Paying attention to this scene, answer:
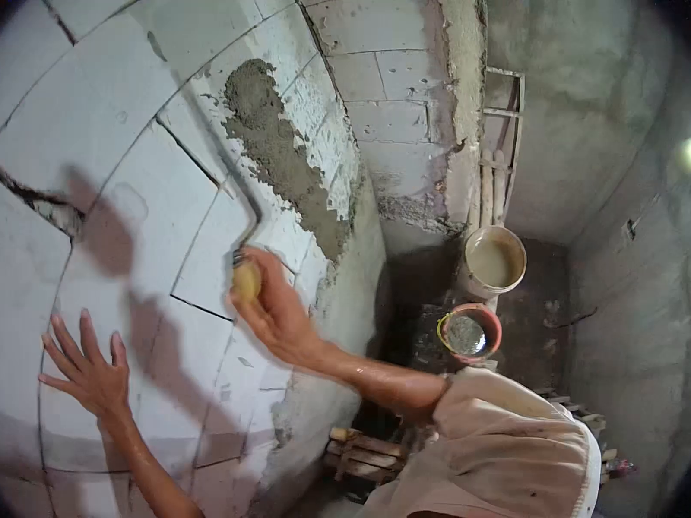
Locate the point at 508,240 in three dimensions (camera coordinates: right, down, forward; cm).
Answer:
(79.0, -9.5, 111.0)

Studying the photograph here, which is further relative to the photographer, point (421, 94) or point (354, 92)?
point (354, 92)

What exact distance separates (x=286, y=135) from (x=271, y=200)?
180mm

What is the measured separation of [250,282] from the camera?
249 millimetres

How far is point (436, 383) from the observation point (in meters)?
0.328

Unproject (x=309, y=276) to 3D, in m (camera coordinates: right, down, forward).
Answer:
(-0.121, 0.060, 0.881)

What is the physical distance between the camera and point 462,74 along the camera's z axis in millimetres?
603

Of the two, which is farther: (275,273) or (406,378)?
(406,378)

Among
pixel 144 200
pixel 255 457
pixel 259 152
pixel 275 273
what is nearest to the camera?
pixel 275 273

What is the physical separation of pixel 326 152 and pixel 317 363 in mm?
757

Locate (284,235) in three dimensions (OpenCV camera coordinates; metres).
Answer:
(-0.164, -0.064, 0.703)

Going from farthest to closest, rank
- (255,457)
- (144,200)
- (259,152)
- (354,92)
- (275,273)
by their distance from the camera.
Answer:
(354,92) → (255,457) → (259,152) → (144,200) → (275,273)

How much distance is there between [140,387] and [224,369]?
23.9 cm

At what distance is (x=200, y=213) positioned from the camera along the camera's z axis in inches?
16.77

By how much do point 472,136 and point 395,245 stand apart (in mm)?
1050

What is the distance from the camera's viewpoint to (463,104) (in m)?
0.705

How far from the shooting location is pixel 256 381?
0.669m

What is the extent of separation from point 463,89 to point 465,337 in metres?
1.111

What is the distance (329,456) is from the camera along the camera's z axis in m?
1.356

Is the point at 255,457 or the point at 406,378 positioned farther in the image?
the point at 255,457

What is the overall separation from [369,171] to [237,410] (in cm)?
112.4

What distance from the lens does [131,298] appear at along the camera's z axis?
1.001 feet

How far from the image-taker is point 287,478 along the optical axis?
88.1 cm
